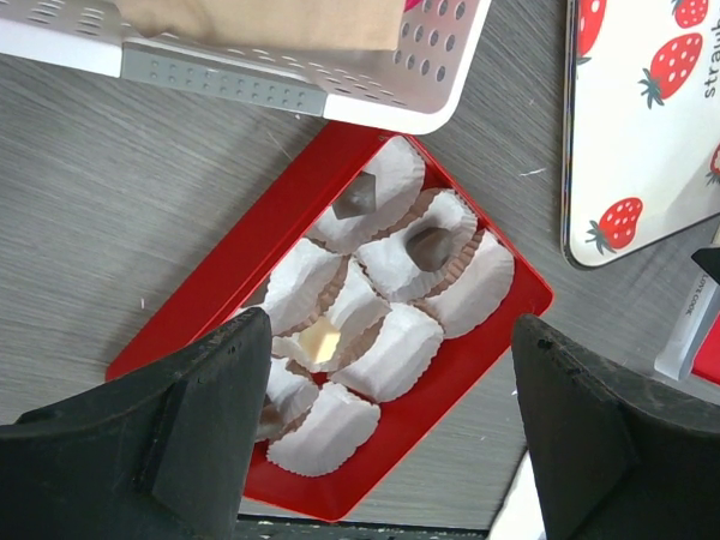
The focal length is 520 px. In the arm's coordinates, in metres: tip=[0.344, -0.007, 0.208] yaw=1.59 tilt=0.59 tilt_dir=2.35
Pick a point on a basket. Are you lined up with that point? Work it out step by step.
Basket: at (250, 78)
Spot straight below the gripper: (250, 150)
Gap right in the image ≈ -0.011 m
Gap up in the image ≈ 0.052 m
Image right, in the arm's axes = (cos(yaw), sin(yaw)) = (cos(1.59), sin(1.59)) = (-0.019, 1.000)
Image up, in the arm's axes = (-sin(yaw), cos(yaw)) = (-1.000, -0.019)
Move = gap right × image right + gap up × image up = -0.011 × (-0.019, 1.000) + 0.052 × (-1.000, -0.019) = (-0.052, -0.012) m
New position = tip + move = (0.344, -0.007) + (-0.052, -0.012) = (0.292, -0.019) m
Length of the move = √((-0.052)² + (-0.012)²) = 0.053 m
Lined up (within 0.02 m)? 0.053 ≥ 0.02, so no
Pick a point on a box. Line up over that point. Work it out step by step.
Box: at (226, 279)
Spot straight below the gripper: (250, 150)
Gap right in the image ≈ -0.029 m
Gap up in the image ≈ -0.061 m
Image right, in the arm's axes = (cos(yaw), sin(yaw)) = (cos(1.59), sin(1.59)) = (-0.019, 1.000)
Image up, in the arm's axes = (-sin(yaw), cos(yaw)) = (-1.000, -0.019)
Move = gap right × image right + gap up × image up = -0.029 × (-0.019, 1.000) + (-0.061) × (-1.000, -0.019) = (0.062, -0.028) m
New position = tip + move = (0.344, -0.007) + (0.062, -0.028) = (0.406, -0.035) m
Length of the move = √(0.062² + (-0.028)²) = 0.068 m
Lined up already (within 0.02 m)? 0.068 ≥ 0.02, so no
